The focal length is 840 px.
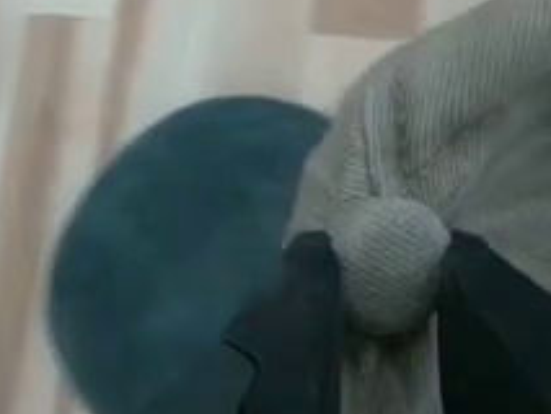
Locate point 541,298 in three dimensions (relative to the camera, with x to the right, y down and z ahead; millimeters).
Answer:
(27, 9, 85)

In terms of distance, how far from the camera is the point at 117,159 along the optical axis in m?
0.317

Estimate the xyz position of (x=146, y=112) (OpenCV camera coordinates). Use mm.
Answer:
(-56, -41, 366)

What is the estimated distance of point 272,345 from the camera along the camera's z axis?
7.5 cm

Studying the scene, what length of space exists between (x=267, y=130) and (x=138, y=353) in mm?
96

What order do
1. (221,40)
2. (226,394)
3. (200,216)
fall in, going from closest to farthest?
(226,394) → (200,216) → (221,40)

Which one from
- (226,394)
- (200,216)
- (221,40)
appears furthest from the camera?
(221,40)

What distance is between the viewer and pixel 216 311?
30.6 centimetres

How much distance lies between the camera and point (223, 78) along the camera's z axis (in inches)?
14.20

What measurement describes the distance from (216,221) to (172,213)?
0.017 meters

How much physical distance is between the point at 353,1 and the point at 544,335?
0.294 m

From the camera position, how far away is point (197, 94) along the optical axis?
362 millimetres

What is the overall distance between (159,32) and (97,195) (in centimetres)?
8.9

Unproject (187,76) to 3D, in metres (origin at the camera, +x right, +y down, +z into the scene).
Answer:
(-0.038, -0.057, 0.364)

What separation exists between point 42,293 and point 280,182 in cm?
12.5

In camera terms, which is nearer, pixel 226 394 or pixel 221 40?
pixel 226 394

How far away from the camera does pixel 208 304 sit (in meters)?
0.308

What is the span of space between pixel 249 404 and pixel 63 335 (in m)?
0.286

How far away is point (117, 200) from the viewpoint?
31.6 centimetres

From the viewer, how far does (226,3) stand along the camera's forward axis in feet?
1.193

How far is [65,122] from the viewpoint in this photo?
37.2 cm
